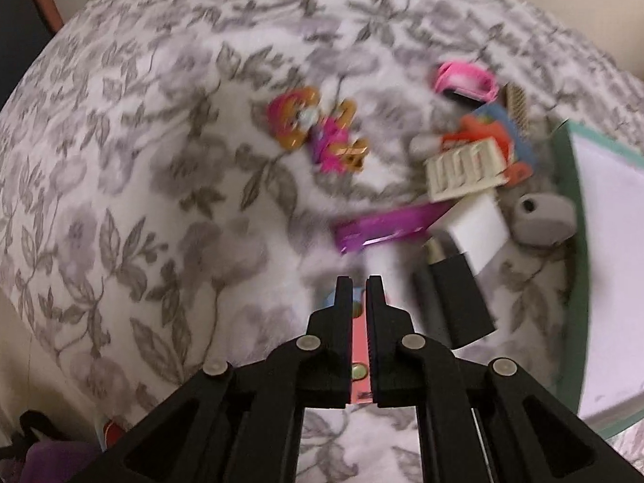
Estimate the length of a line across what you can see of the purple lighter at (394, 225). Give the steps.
Physical size ≈ 1.9 cm
Edges: (391, 210), (398, 239)
Apparent size = sqrt((398 - 391)^2 + (239 - 210)^2) = 30 px
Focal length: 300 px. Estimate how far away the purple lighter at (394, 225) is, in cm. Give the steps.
Depth = focal length * physical size / apparent size = 300 * 1.9 / 30 = 19.0 cm
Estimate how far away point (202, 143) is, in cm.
20.9
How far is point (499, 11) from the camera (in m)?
0.317
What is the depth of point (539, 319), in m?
0.184
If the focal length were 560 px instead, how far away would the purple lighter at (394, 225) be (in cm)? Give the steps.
Depth = focal length * physical size / apparent size = 560 * 1.9 / 30 = 35.5 cm
